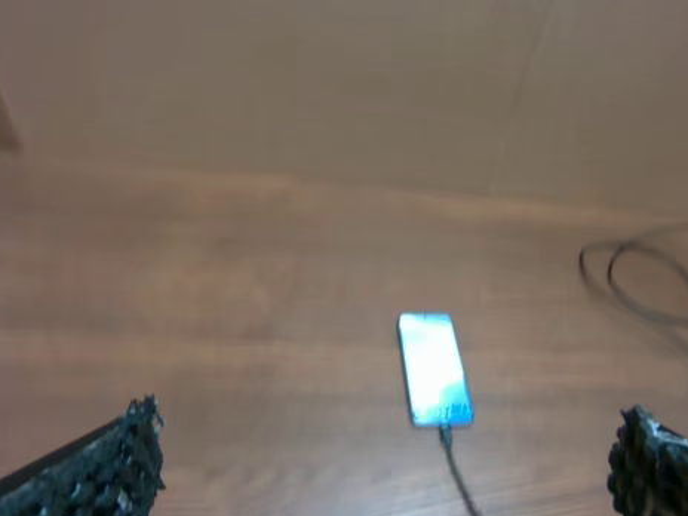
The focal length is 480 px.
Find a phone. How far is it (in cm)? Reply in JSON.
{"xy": [439, 393], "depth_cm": 57.8}
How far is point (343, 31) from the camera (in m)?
0.72
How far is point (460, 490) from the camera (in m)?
0.51
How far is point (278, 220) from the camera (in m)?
0.78
